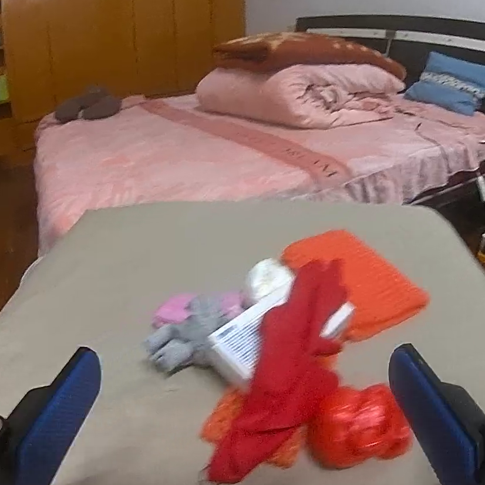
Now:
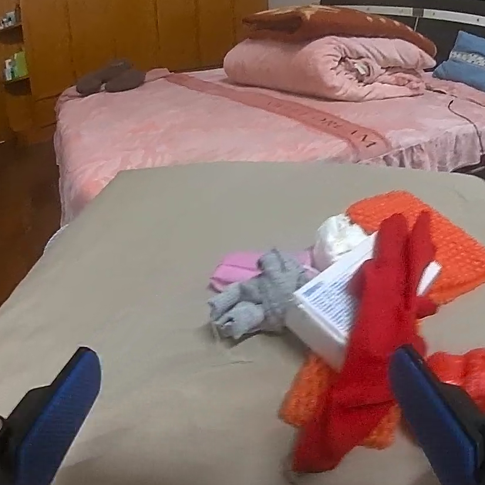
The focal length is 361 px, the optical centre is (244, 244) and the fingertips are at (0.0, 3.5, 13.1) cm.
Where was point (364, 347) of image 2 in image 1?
[265, 382]
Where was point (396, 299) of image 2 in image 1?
[296, 341]
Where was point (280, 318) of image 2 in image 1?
[203, 355]
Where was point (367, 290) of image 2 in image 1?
[269, 333]
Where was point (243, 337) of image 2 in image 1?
[175, 369]
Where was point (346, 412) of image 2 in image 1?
[250, 435]
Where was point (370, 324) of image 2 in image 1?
[271, 363]
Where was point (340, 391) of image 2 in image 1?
[245, 418]
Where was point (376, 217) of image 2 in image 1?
[304, 259]
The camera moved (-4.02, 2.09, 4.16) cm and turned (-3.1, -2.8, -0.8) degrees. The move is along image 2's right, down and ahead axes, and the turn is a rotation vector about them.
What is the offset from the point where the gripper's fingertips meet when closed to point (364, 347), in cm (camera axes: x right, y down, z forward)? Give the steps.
Match in image 1: (265, 382)
Lens distortion: too large to triangulate
Estimated depth ≈ 16.9 cm
Right of the camera ≈ 6.1 cm
Down from the camera ≈ 5.1 cm
Offset = (right, down, depth) - fingertips = (6.1, 5.1, 16.9) - (0.0, 3.5, 13.1) = (6.1, 1.6, 3.8) cm
Would closing now pinch that exact spot? no
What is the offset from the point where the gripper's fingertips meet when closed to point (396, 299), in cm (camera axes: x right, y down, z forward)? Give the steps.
Match in image 1: (296, 341)
Lens distortion: too large to triangulate
Estimated depth ≈ 18.2 cm
Right of the camera ≈ 8.2 cm
Down from the camera ≈ 2.9 cm
Offset = (right, down, depth) - fingertips = (8.2, 2.9, 18.2) - (0.0, 3.5, 13.1) = (8.2, -0.6, 5.1) cm
Would closing now pinch that exact spot? no
